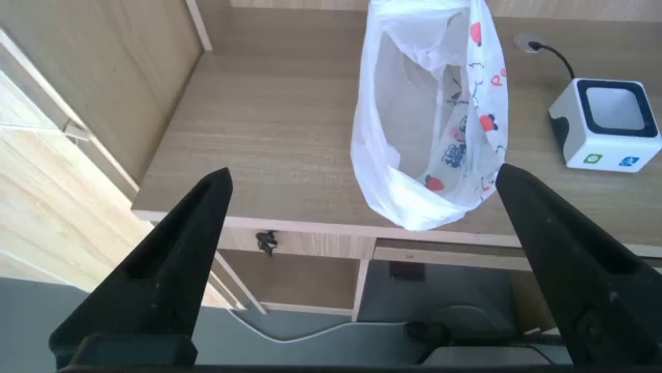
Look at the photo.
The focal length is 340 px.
Q1. I need to know which is nearer the camera, pixel (548, 224) or pixel (452, 305).
A1. pixel (548, 224)

Q2. Need to know the nearer one: pixel (239, 232) or pixel (213, 206).
A2. pixel (213, 206)

Q3. How far away does pixel (23, 127) sit from the point where this was shot (m)?
A3. 0.364 m

Q4. How far away does pixel (337, 218) sit from the point where this was shot (m)?
A4. 0.428 m

Q5. what depth is pixel (43, 184) at
(in m)
A5. 0.472 m

Q6. Could you work out the distance between pixel (23, 127) and pixel (548, 224) (m)?
A6. 0.480 m

Q7. If you measured straight from pixel (43, 184) to pixel (452, 305) with a ruler, what would you get (m)?
A7. 1.052 m

